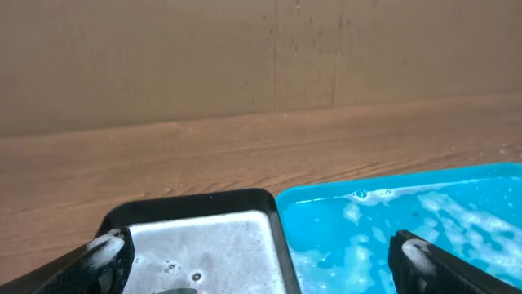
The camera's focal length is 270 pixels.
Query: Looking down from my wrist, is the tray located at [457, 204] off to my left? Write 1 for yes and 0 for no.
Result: 0
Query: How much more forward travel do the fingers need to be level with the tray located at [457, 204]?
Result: 20.5 cm.
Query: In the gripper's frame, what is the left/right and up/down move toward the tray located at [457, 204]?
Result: 25.6 cm to the right, 14.5 cm down.
